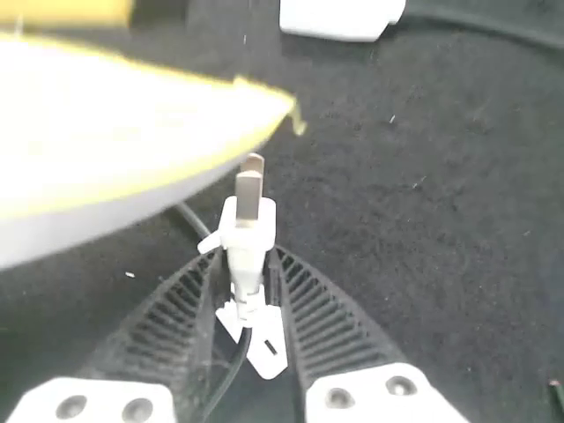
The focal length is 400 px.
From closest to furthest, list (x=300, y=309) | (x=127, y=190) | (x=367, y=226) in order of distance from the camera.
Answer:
(x=127, y=190)
(x=300, y=309)
(x=367, y=226)

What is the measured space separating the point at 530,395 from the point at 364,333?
137 millimetres

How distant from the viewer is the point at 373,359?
8.1cm

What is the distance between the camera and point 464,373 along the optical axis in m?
0.172

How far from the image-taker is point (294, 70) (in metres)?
0.187

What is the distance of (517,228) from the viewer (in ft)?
0.612

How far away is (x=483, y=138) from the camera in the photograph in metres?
0.193

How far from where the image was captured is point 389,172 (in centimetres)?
18.4

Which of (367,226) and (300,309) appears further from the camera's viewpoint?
(367,226)

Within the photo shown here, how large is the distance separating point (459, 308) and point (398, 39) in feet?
0.427

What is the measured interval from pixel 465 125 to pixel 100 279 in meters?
0.178

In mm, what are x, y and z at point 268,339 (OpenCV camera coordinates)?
(-4, 55, 164)

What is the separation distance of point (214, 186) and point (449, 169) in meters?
0.109

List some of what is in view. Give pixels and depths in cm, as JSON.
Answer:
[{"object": "small white two-prong plug", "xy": [247, 222], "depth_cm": 10.4}]

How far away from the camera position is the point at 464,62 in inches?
7.83

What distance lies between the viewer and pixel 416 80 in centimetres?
19.4

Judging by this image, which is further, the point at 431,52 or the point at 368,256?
the point at 431,52

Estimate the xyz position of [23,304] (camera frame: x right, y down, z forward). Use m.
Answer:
(-0.100, 0.039, 0.157)
